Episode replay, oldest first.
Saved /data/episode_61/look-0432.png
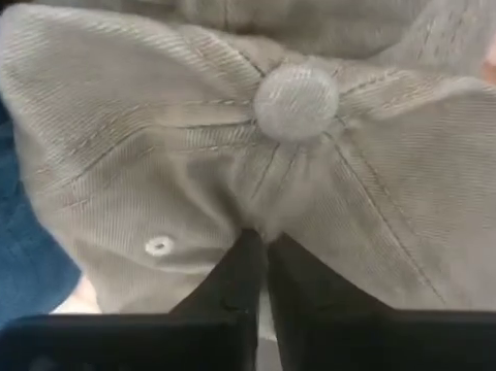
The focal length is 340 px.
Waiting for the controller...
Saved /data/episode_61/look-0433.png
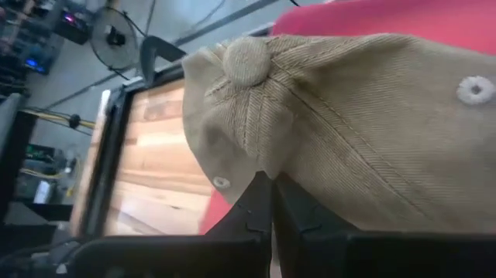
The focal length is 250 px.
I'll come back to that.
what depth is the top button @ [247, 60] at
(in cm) Relative to the camera, the top button @ [247, 60] sits at a depth of 9.2 centimetres.
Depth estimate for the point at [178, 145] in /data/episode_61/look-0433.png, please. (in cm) The distance from the camera to the point at [178, 145] in /data/episode_61/look-0433.png is 37.9 centimetres.
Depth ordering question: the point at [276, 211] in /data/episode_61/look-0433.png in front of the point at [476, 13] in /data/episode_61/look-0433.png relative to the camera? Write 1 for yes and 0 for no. 1
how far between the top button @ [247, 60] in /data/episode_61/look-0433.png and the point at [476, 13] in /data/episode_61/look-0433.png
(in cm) The top button @ [247, 60] in /data/episode_61/look-0433.png and the point at [476, 13] in /data/episode_61/look-0433.png are 15.8 centimetres apart.
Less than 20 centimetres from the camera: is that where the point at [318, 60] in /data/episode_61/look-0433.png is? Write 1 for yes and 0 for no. 1
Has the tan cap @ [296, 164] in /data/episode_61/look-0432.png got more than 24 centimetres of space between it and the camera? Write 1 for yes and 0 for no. 0
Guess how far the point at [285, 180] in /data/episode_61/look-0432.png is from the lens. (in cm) The point at [285, 180] in /data/episode_61/look-0432.png is at a depth of 10.0 centimetres.
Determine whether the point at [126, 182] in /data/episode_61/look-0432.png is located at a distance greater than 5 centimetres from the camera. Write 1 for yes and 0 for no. 1
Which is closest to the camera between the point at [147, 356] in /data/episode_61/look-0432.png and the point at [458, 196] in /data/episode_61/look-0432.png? Comparing how far the point at [147, 356] in /data/episode_61/look-0432.png and the point at [458, 196] in /data/episode_61/look-0432.png are from the camera, the nearer is the point at [147, 356] in /data/episode_61/look-0432.png.
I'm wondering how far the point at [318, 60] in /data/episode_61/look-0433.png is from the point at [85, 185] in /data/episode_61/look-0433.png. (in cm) The actual distance between the point at [85, 185] in /data/episode_61/look-0433.png and the point at [318, 60] in /data/episode_61/look-0433.png is close to 61.9 centimetres.
